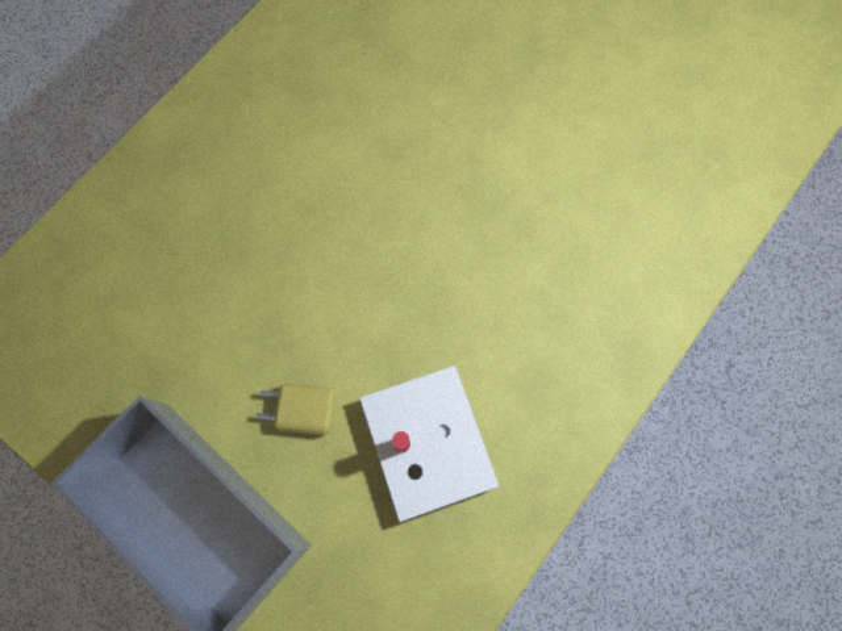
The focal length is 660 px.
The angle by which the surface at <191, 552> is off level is 0°.
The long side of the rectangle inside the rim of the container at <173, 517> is 0.16 meters.
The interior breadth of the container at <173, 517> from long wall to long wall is 0.08 meters.
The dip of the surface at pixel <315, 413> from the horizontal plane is 0°.
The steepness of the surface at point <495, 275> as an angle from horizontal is 0°.
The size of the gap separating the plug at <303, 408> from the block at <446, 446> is 0.02 meters.
